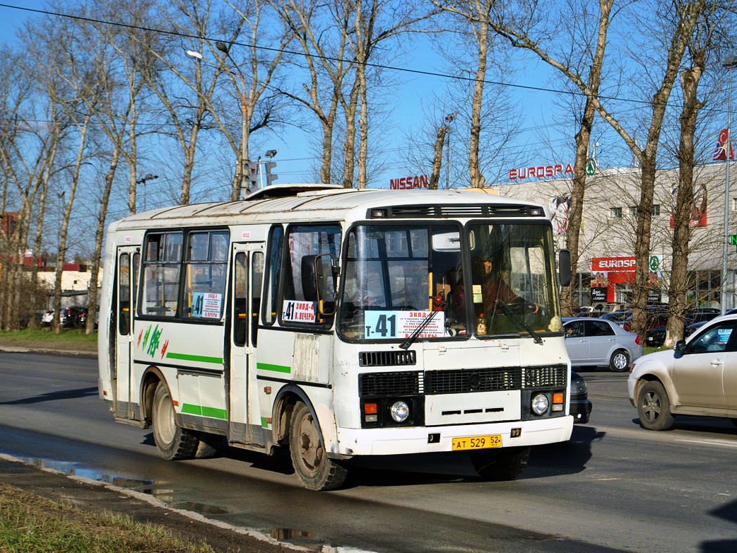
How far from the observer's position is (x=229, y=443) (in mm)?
10753

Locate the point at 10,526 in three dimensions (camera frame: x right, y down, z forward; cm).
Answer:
(-256, 179, 704)

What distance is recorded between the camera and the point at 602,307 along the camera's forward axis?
58.0 m

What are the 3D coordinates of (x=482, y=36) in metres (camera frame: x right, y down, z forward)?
(3.78, -7.97, 33.02)

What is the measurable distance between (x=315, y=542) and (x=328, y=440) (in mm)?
1694

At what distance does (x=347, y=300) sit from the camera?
889 centimetres

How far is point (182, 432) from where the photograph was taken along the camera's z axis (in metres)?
11.8

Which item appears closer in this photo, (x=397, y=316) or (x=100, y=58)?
(x=397, y=316)

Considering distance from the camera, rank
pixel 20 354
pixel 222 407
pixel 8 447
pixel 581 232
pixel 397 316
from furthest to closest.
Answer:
pixel 581 232 → pixel 20 354 → pixel 8 447 → pixel 222 407 → pixel 397 316

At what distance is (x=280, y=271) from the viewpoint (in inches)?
396

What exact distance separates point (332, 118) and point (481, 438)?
29406 mm

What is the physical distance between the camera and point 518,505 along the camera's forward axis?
868 centimetres

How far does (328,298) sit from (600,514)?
9.85 feet

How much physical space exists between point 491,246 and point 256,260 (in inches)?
103

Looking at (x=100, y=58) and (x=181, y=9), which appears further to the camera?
(x=100, y=58)

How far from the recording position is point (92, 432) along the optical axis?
47.9 ft

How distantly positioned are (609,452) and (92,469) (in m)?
6.03

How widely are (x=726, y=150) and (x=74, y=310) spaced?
47.9 m

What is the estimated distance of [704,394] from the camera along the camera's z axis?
44.3ft

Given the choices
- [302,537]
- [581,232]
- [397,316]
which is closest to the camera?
[302,537]

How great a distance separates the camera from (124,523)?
288 inches

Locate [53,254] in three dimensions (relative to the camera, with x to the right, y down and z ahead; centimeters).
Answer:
(-2279, -161, 7125)
